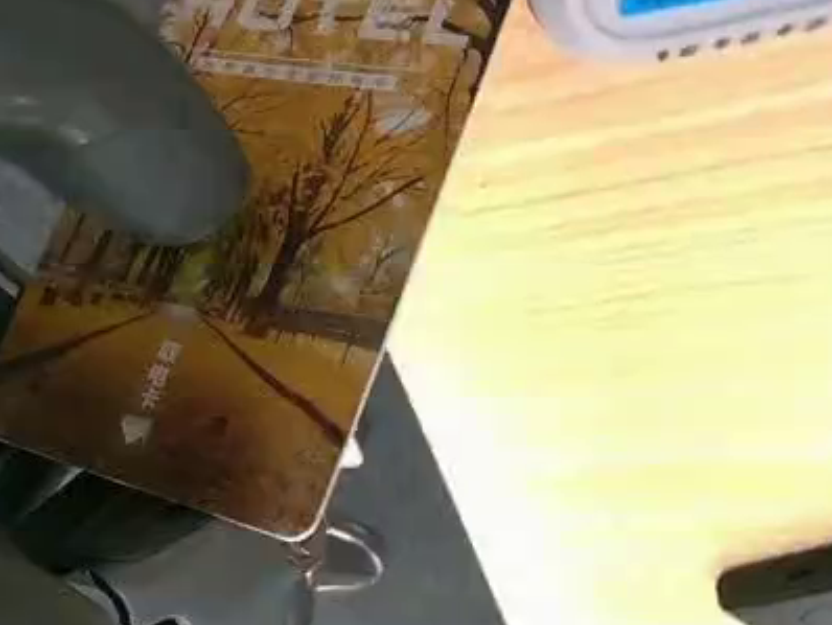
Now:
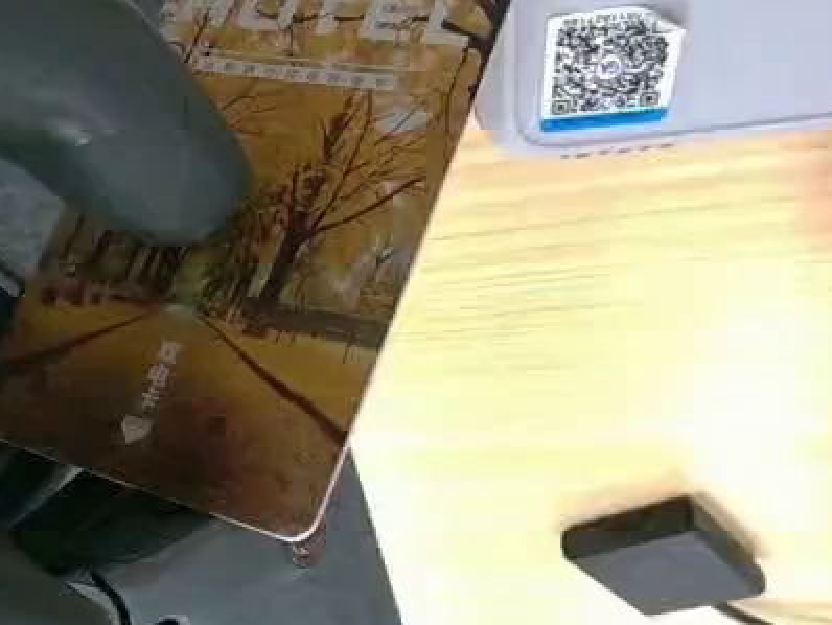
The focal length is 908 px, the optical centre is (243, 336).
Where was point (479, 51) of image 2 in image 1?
moved
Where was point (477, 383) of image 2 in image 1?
[592, 392]
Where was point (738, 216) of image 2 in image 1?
out of view
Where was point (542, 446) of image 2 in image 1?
[684, 470]
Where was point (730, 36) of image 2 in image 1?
out of view
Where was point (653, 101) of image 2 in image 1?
out of view
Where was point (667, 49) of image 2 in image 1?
out of view
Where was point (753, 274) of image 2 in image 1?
out of view
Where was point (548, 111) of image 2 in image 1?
out of view
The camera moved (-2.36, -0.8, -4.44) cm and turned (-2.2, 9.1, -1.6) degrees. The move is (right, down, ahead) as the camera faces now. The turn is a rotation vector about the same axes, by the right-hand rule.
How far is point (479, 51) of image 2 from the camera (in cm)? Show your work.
Match in image 1: it moved, so can't triangulate
Depth ~ 12.0 cm
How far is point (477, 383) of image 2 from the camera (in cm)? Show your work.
Match in image 1: (592, 392)
Lens distortion: small
Without the rotation = (592, 392) rotated by (2.2, -9.1, 1.6) degrees = (433, 363)
Disparity in x = 433 - 477 = -44 px
Pixels from centre = 433 - 243 = 190 px
Depth = (focal length * move right - pixels from centre * move ahead) / disparity = (908 * (-2.36) - 190 * (-4.44)) / (-44) = (-2142.88 - (-843.6)) / (-44) = -1299.28 / (-44) = 29.5 cm
